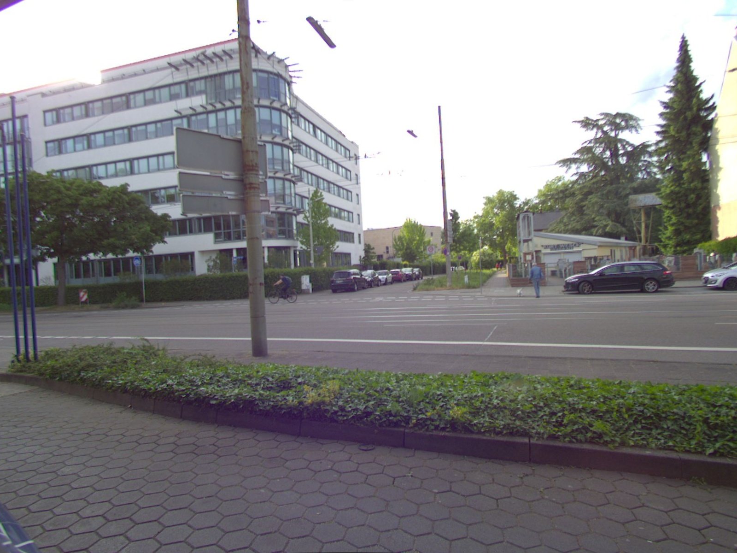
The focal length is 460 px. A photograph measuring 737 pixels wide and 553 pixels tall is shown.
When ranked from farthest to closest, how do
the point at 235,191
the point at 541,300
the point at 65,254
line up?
the point at 65,254 → the point at 541,300 → the point at 235,191

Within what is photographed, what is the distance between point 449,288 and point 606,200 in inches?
2118

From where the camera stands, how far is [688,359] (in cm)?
801

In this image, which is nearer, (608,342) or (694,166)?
(608,342)

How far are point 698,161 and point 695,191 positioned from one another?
2.49 meters

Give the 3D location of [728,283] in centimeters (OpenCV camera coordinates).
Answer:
(1664, 32, 2194)

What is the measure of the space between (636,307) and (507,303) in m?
5.26

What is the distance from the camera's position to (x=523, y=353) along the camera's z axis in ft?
29.8

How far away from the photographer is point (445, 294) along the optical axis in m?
27.9

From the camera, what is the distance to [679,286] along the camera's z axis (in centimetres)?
2425

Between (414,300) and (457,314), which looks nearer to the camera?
(457,314)

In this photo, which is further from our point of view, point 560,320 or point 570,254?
point 570,254

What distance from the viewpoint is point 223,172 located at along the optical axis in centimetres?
903

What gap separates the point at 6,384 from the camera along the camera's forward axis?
738 cm

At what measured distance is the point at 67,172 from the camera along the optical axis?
4603 cm

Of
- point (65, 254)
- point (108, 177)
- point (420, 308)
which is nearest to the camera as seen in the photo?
point (420, 308)

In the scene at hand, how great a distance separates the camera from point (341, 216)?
65.4 m

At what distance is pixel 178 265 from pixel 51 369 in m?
35.0

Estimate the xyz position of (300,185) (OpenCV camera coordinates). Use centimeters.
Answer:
(-779, -1004, 5210)

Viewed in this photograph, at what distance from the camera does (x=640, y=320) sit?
1226 centimetres

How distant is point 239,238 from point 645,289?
3387 cm

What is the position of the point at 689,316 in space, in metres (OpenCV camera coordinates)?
(8.54, 1.04, 12.60)

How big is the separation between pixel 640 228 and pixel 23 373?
76108 millimetres
